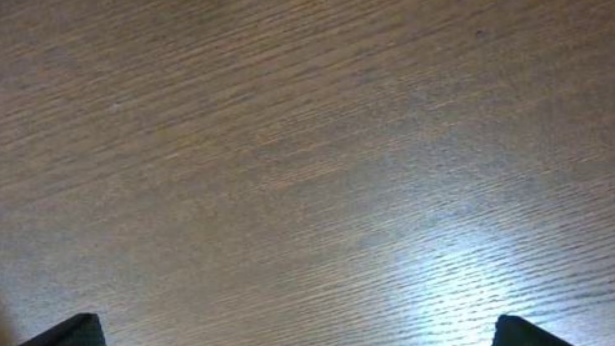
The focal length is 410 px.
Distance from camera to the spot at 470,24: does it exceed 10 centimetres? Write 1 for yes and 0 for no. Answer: 1
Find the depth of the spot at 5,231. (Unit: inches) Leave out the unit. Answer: 8.4
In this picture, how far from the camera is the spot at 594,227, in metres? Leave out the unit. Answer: 0.226
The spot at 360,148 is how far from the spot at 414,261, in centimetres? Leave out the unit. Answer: 7.3
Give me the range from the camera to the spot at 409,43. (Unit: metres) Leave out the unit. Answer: 0.198
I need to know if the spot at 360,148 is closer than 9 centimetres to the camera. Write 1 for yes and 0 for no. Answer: 0
